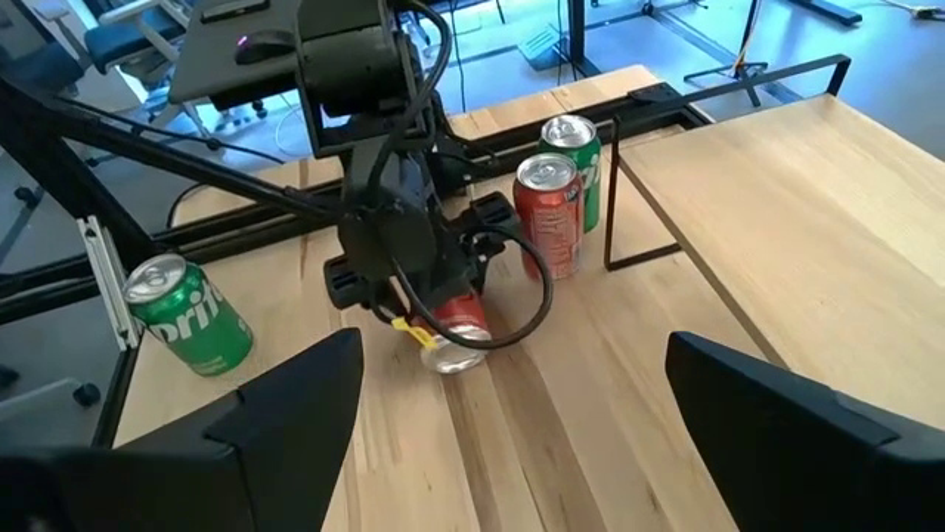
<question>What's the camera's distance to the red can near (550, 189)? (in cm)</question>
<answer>42.1 centimeters</answer>
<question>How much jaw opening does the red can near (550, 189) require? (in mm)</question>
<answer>58 millimeters</answer>
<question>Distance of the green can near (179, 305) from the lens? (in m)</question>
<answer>0.408 meters</answer>
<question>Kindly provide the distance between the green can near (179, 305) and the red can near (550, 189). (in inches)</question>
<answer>13.2 inches</answer>
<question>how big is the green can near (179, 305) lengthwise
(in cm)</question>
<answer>12.8 centimeters</answer>
